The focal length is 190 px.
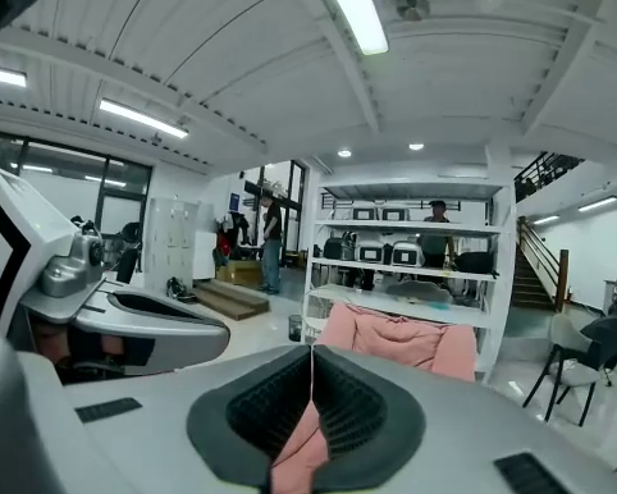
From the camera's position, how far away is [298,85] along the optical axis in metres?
1.769

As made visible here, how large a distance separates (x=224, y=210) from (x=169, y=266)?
1.912 metres

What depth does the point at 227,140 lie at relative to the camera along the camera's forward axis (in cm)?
303.5

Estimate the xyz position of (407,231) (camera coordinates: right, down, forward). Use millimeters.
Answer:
(1037, -171, 1896)

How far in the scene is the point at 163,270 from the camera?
318.0cm

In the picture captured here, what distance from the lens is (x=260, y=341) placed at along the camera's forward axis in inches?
84.40

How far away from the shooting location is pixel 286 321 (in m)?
2.708

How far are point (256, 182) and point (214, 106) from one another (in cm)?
333.4

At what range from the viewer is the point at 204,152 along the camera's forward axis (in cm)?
351.7

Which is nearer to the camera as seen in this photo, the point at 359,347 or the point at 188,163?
the point at 359,347

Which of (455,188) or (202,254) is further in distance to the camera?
(202,254)

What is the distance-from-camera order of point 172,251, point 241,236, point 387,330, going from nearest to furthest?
point 387,330 → point 172,251 → point 241,236

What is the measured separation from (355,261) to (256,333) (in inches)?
60.71

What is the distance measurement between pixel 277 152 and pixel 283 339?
2919 millimetres

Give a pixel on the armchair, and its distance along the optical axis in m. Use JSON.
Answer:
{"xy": [401, 339], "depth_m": 0.714}

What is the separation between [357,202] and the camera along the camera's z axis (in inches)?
81.96

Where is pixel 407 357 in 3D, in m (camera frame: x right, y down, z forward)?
(0.402, 0.452, 0.673)

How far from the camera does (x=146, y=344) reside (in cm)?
8.8
